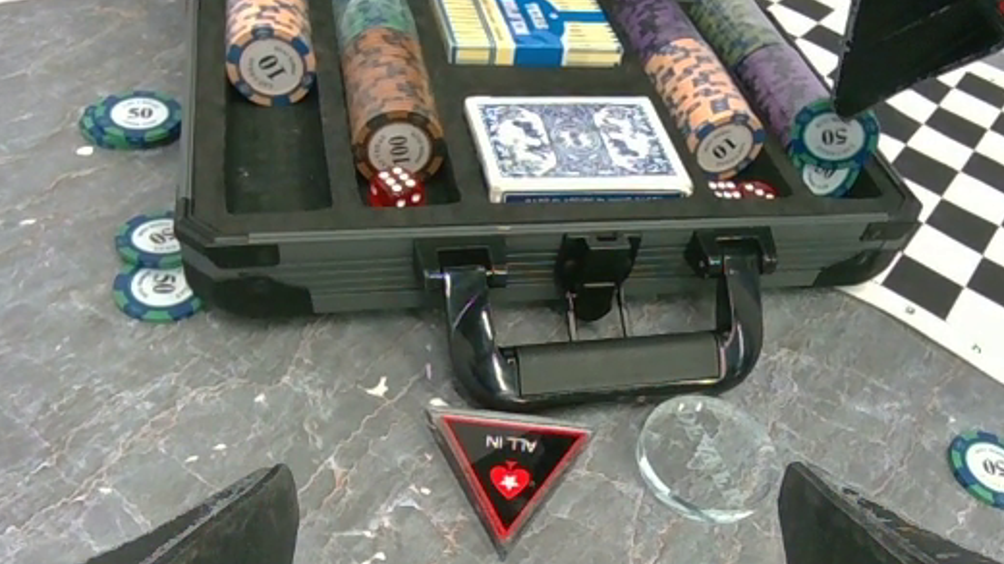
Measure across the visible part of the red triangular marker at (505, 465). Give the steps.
Real span ≈ 5.7 cm
Opposite edges: (430, 411), (548, 496)
Apparent span = √((548 − 430)² + (496 − 411)²) = 145 px
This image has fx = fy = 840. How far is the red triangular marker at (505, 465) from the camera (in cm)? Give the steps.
Distance from the camera = focal length × real span / apparent span = 840 × 5.7 / 145 = 33.0 cm
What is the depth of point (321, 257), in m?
0.32
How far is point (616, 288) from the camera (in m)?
0.36
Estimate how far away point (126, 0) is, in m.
0.49
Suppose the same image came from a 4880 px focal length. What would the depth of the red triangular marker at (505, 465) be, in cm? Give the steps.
Distance from the camera = focal length × real span / apparent span = 4880 × 5.7 / 145 = 191.8 cm
